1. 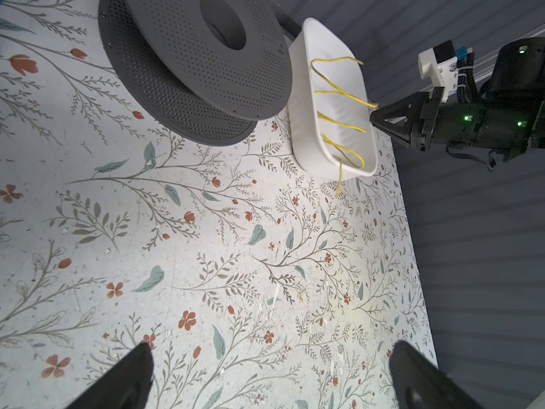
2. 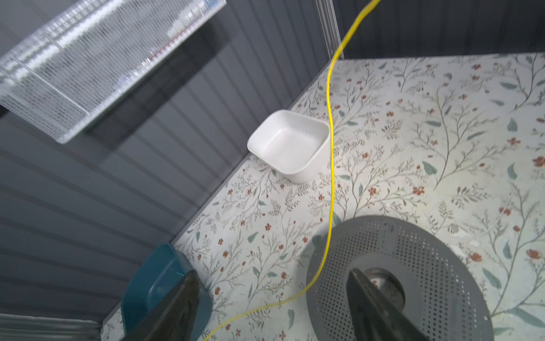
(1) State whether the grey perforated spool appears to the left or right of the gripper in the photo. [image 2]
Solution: right
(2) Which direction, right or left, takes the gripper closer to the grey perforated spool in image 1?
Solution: left
